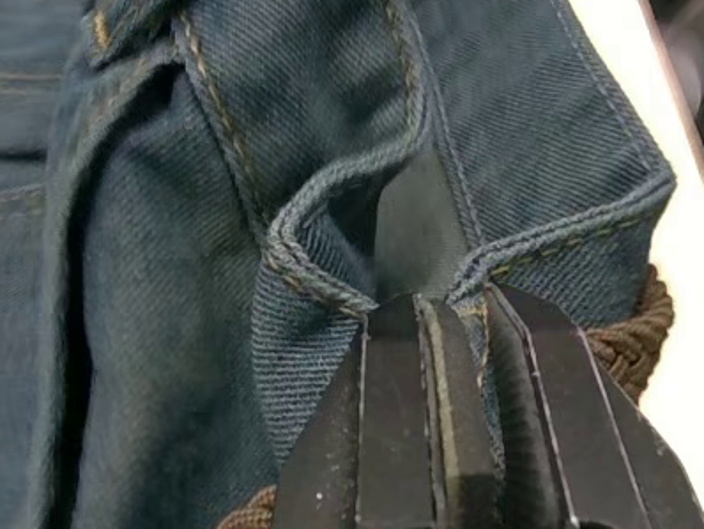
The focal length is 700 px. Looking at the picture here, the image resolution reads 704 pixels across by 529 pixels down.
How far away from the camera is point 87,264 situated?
0.123 meters

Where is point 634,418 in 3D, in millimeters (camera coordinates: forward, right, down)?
(66, 28, 15)

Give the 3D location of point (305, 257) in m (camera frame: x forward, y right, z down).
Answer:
(0.103, -0.007, -0.001)

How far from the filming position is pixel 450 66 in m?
0.150

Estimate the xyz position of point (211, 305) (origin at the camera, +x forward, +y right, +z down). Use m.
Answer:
(0.119, -0.023, 0.007)

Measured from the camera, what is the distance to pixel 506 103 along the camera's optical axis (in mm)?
137

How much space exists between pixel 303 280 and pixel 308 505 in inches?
1.73

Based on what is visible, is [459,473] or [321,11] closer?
[459,473]

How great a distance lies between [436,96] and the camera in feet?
0.478

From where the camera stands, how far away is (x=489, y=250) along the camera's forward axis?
10.4 centimetres

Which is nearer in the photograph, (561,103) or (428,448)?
(428,448)

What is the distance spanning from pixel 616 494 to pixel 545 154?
3.12 inches

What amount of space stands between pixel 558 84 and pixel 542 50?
1.1 cm

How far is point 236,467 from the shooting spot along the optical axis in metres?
0.115

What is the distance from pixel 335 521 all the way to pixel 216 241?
70 mm

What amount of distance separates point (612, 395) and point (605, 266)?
4.3 cm

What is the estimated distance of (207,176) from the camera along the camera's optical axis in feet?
0.393

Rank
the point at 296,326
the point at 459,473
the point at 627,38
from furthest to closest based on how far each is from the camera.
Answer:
the point at 627,38
the point at 296,326
the point at 459,473

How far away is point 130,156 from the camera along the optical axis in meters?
0.120

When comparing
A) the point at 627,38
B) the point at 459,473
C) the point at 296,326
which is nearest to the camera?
the point at 459,473

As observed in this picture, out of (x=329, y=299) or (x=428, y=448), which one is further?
(x=329, y=299)

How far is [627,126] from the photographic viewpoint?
0.120m
